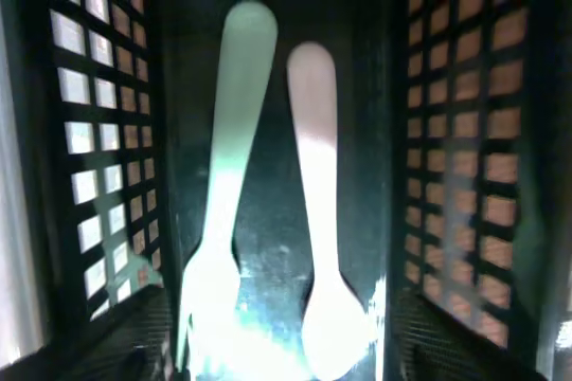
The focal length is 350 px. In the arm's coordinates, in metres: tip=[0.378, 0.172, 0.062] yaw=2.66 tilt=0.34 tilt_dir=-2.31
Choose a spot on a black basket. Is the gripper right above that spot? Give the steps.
Black basket: pixel (453, 159)
Going straight down, the gripper lands at: (268, 249)
Gap right in the image ≈ 0.065 m
Gap up in the image ≈ 0.043 m
Image right, in the arm's axes = (cos(yaw), sin(yaw)) = (cos(2.66), sin(2.66)) = (-0.886, 0.463)
Image up, in the arm's axes = (-sin(yaw), cos(yaw)) = (-0.463, -0.886)
Move = gap right × image right + gap up × image up = 0.065 × (-0.886, 0.463) + 0.043 × (-0.463, -0.886) = (-0.077, -0.008) m
Goal = tip + move = (0.378, 0.172) + (-0.077, -0.008) = (0.301, 0.164) m
Length of the move = √((-0.077)² + (-0.008)²) = 0.077 m
Lined up (within 0.02 m)? 0.077 ≥ 0.02, so no
